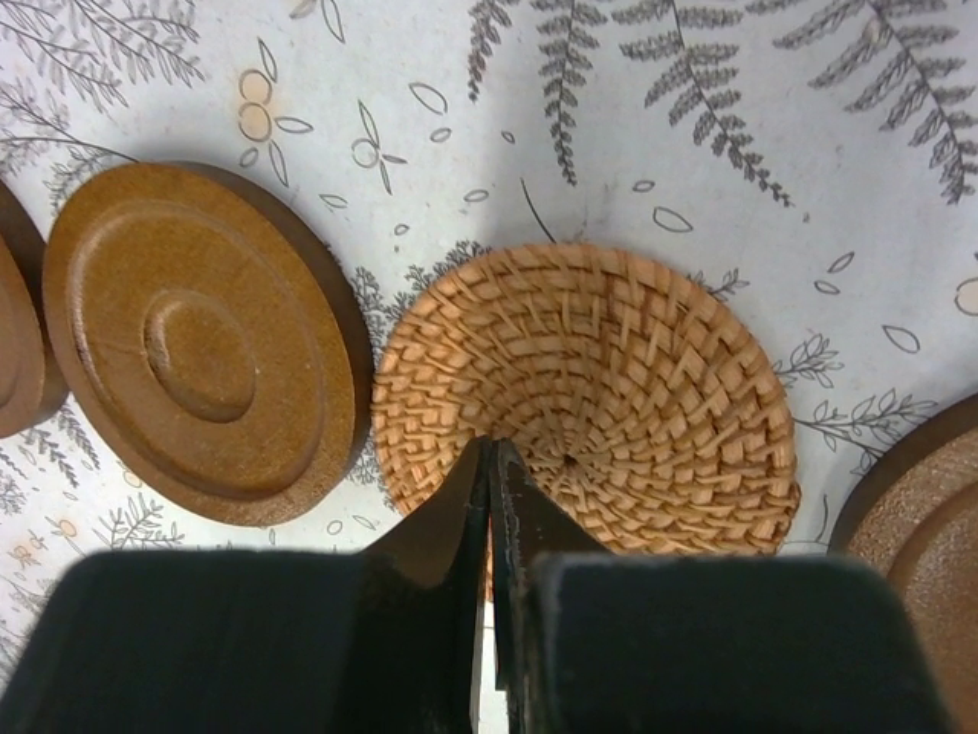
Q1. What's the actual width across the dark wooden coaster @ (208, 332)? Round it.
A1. 11 cm.

